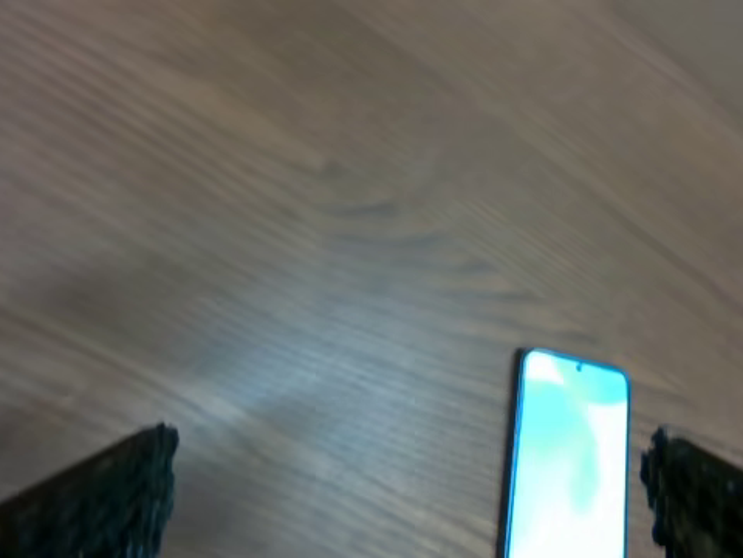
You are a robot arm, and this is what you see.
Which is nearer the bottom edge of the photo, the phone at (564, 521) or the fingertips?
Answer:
The phone at (564, 521) is nearer the bottom of the photo than the fingertips.
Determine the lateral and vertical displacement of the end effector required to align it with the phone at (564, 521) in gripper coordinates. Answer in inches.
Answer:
The gripper should go 2.9 in right and 5.8 in down.
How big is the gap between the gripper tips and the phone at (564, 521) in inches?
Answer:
It's 7.6 in.
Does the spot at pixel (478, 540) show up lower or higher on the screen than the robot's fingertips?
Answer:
The spot at pixel (478, 540) is lower in the photo.
